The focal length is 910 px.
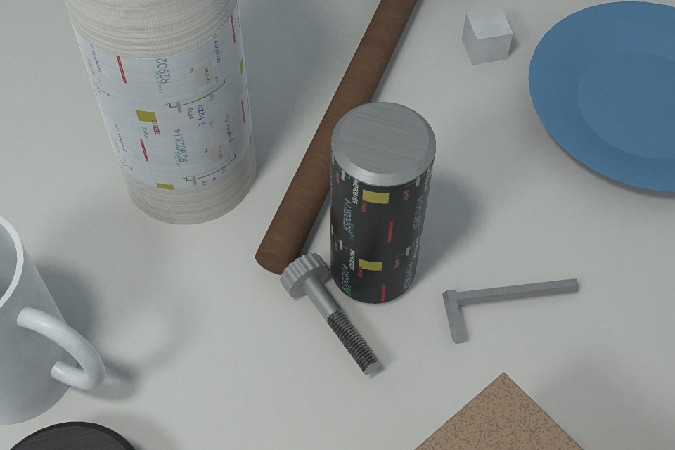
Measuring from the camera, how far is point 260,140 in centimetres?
62.2

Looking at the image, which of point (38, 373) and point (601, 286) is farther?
point (601, 286)

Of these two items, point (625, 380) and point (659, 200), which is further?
point (659, 200)

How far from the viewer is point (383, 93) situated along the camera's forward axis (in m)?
0.646

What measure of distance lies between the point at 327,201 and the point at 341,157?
0.480 feet

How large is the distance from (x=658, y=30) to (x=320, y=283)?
1.071 ft

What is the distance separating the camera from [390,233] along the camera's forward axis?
48.4 cm

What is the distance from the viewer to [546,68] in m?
0.640

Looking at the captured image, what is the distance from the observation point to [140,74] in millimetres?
464

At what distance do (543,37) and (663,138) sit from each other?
110 millimetres

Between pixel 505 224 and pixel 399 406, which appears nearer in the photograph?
pixel 399 406

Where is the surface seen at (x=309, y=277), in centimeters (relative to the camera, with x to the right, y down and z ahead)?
(-1.7, 3.1, 54.3)

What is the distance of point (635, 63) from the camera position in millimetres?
658

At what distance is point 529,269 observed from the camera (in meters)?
0.570

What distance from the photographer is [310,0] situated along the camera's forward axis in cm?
69.5

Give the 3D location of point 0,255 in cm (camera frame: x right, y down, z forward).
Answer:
(-18.1, 1.6, 49.0)

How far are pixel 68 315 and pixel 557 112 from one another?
347 millimetres
